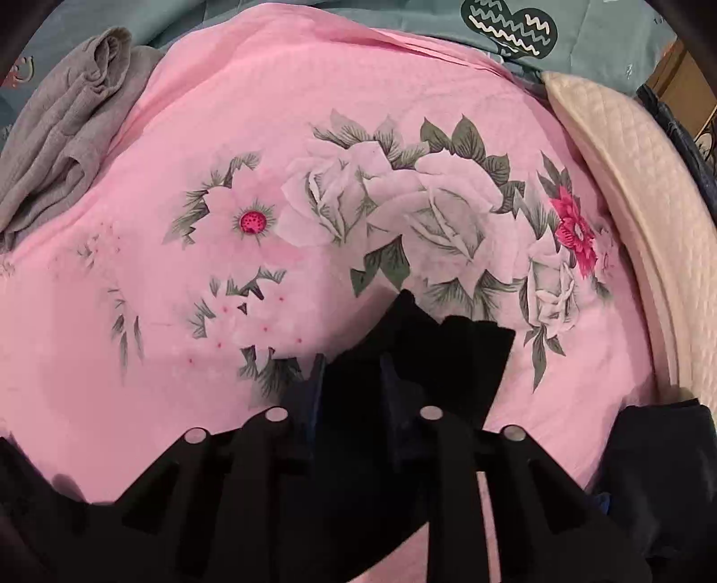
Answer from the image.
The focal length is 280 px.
Between point (431, 326) and point (492, 225), the object deeper in the scene is point (492, 225).
Of point (405, 106) and point (296, 215), the more distant from the viewpoint is point (405, 106).
The range from the camera to point (456, 169) is 0.18 meters.
